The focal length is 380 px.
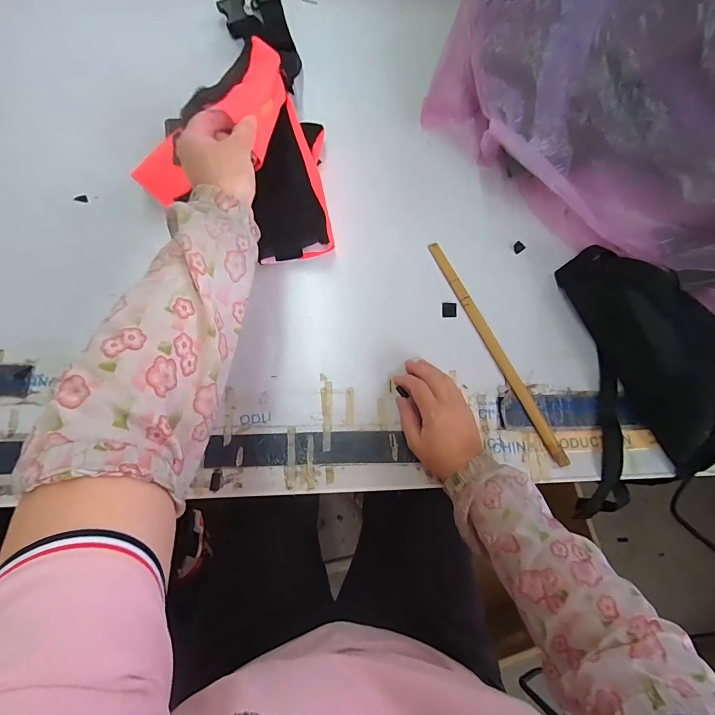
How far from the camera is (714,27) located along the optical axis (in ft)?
1.488

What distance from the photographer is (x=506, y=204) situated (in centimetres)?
57.9

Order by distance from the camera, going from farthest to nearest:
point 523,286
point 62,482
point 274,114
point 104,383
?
point 523,286 > point 274,114 > point 104,383 > point 62,482

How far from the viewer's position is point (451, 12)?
617 millimetres

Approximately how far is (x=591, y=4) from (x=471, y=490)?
609mm

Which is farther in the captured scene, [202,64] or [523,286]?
[202,64]

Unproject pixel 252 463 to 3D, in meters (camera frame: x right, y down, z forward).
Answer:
(-0.128, 0.130, 0.469)

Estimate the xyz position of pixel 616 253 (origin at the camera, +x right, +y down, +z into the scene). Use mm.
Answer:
(358, -144, 530)

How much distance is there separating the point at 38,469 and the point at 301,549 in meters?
0.411

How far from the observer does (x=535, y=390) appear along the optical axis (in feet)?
1.661

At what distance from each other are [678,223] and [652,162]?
0.275 ft

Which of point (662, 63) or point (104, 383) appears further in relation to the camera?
point (662, 63)

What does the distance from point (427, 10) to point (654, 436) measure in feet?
2.367

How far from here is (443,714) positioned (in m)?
0.259

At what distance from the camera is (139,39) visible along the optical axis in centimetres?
64.2

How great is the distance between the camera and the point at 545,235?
0.563 m

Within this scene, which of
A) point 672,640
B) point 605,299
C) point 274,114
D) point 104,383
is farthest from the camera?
point 605,299

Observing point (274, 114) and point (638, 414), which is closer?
point (274, 114)

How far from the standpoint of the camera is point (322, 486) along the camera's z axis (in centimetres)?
46.7

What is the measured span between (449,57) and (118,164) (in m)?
0.564

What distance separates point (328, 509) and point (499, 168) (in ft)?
3.210

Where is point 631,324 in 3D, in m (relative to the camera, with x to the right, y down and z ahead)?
(0.339, -0.040, 0.473)

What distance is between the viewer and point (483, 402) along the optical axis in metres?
0.499
